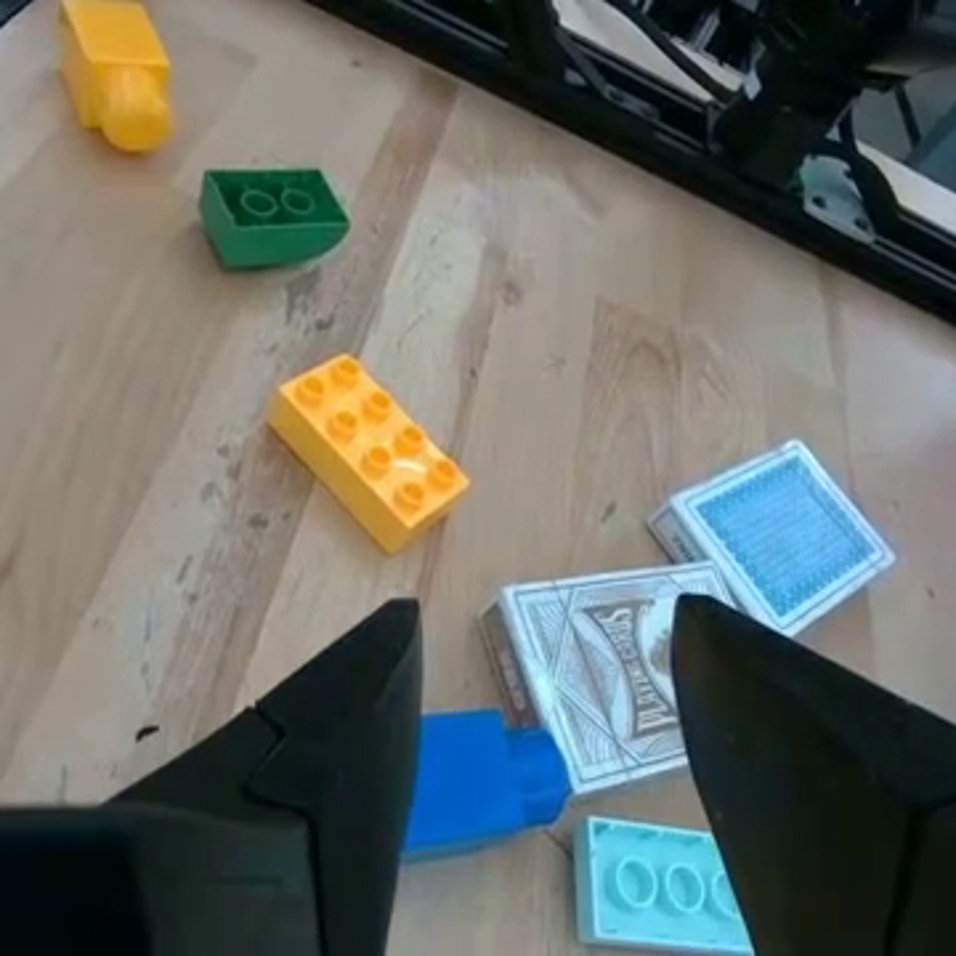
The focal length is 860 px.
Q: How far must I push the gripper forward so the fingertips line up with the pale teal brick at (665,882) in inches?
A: About 3.6 inches.
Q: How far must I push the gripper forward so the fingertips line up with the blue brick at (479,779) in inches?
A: About 3.3 inches.
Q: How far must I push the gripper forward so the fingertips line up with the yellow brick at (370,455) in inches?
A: About 6.3 inches.
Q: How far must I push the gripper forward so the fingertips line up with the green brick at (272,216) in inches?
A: About 9.3 inches.
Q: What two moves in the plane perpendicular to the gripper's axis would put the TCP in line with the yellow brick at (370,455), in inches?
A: Left: 1.6 inches, down: 1.3 inches.
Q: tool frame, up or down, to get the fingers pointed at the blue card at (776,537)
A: Down.
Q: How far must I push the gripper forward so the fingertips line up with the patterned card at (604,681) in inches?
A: About 5.1 inches.
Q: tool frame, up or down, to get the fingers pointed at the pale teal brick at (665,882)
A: Down.
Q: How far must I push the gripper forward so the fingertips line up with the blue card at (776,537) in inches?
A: About 8.1 inches.
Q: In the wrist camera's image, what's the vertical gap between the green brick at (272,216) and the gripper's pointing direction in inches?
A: Up: 1.4 inches.
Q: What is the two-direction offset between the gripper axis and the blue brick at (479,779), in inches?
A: Left: 0.3 inches, down: 3.7 inches.
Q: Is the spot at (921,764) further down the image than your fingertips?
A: Yes.
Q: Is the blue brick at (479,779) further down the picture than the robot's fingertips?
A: Yes.
